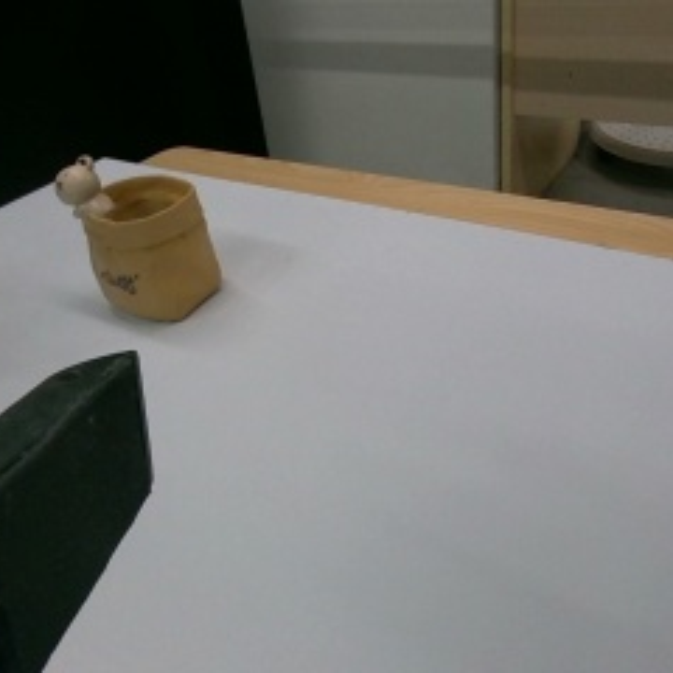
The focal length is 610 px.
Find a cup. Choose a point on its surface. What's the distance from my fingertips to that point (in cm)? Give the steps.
Where the fingertips would meet: at (420, 371), depth: about 11.2 cm
Cup: at (147, 248), depth: about 37.3 cm
Forward = object depth - fingertip depth = 37.3 - 11.2 = 26.1 cm
Right of the fingertips: about -14.7 cm
Down from the fingertips: about -6.0 cm
Straight-line distance = sqrt(forward^2 + right^2 + down^2) = sqrt(26.1^2 + (-14.7)^2 + (-6.0)^2) = 30.5 cm
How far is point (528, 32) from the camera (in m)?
1.374
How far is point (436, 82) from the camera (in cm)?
147.7
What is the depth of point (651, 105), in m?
1.328
